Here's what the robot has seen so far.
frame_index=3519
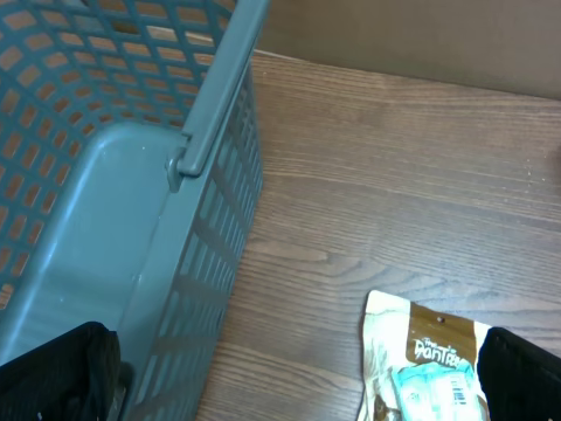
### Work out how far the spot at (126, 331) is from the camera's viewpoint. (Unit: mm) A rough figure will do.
It's about 151mm away.

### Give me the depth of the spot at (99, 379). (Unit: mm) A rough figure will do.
Close to 92mm.

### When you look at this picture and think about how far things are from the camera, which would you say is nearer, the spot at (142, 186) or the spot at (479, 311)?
The spot at (479, 311) is nearer.

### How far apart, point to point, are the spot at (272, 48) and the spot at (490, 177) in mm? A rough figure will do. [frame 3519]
Just about 327mm.

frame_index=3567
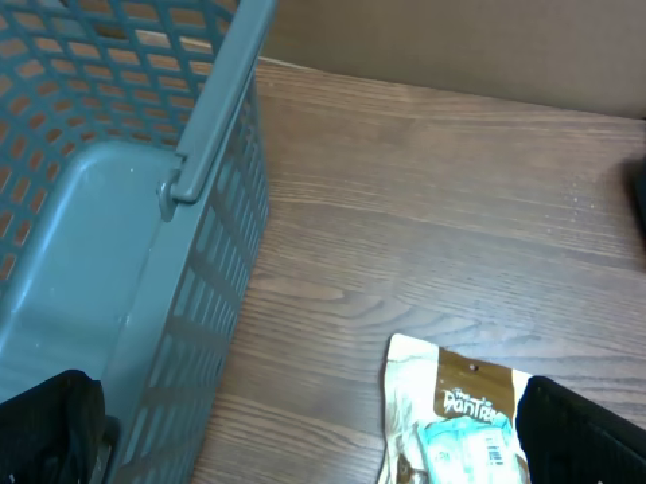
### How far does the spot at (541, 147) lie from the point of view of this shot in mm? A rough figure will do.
478mm.

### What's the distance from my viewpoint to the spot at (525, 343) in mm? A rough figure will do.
Looks like 414mm.

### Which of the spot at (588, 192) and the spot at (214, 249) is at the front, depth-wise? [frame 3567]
the spot at (214, 249)

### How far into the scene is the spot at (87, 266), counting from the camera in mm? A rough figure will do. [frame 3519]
I'd say 439mm.

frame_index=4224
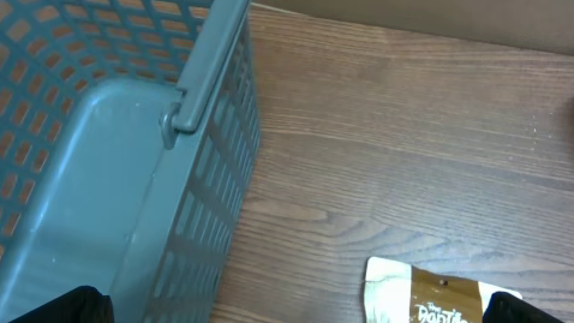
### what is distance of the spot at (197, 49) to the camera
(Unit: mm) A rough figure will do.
Estimated at 187mm.

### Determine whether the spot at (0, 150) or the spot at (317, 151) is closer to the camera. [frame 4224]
The spot at (0, 150) is in front.

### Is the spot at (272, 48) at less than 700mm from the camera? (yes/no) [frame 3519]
Yes

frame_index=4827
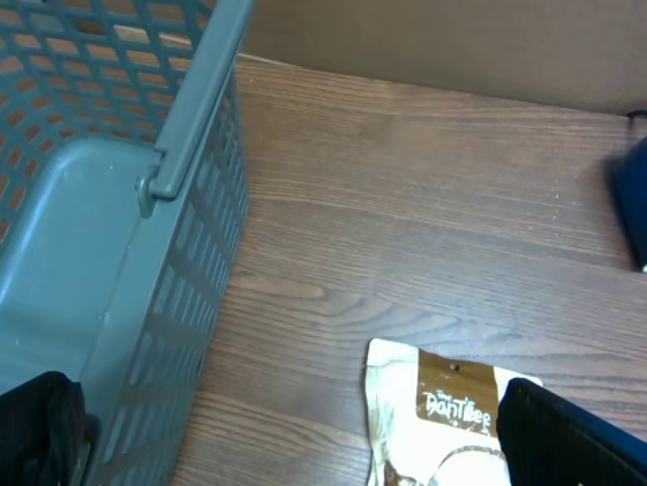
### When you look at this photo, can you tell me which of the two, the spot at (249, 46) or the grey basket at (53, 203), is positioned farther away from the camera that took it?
Probably the spot at (249, 46).

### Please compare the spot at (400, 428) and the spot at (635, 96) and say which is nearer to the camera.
The spot at (400, 428) is closer.

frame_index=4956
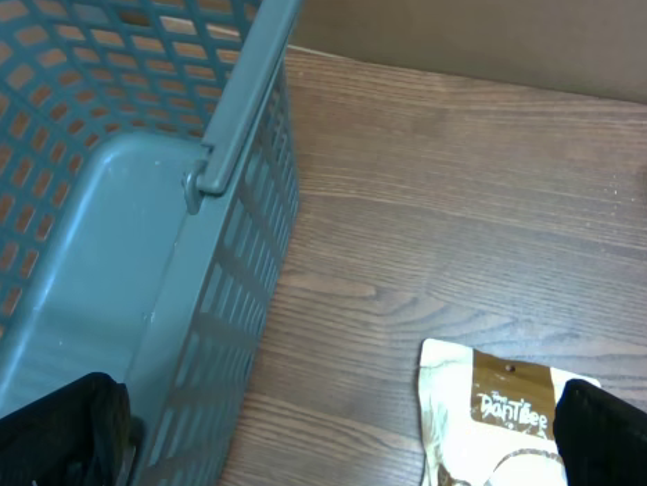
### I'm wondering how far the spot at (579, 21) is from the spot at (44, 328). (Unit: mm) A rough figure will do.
566mm

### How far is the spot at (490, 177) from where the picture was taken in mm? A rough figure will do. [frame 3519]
About 439mm from the camera.

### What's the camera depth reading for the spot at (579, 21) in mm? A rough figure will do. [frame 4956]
Close to 397mm.

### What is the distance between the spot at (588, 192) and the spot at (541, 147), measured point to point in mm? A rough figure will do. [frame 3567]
Approximately 67mm.

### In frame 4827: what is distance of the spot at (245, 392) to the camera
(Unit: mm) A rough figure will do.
Somewhere near 404mm.

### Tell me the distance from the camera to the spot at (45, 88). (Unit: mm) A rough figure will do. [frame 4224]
Depth: 404mm.

